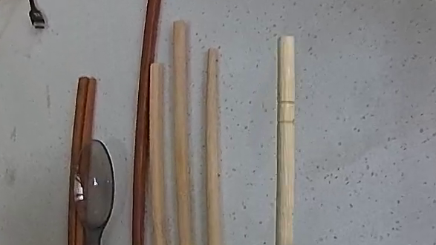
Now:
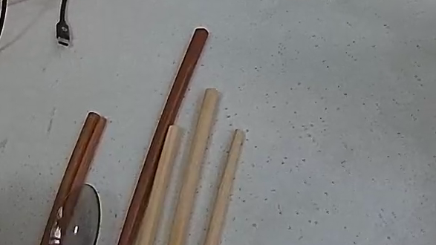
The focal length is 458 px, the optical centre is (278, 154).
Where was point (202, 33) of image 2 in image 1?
out of view
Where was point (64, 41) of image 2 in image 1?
[40, 24]
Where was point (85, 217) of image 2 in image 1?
[99, 169]
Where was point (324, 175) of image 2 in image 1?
[295, 66]
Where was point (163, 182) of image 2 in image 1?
[157, 115]
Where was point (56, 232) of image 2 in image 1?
[79, 190]
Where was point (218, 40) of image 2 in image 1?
out of view
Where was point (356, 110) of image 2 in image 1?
out of view
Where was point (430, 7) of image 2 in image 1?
out of view
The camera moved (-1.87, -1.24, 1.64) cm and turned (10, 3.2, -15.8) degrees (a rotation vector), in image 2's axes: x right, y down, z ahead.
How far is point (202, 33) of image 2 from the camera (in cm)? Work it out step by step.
In image 1: out of view, so can't triangulate
Depth by eye: about 26.5 cm
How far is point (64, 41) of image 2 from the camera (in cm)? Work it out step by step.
In image 1: (40, 24)
Lens distortion: too large to triangulate
Depth by eye: about 29.6 cm
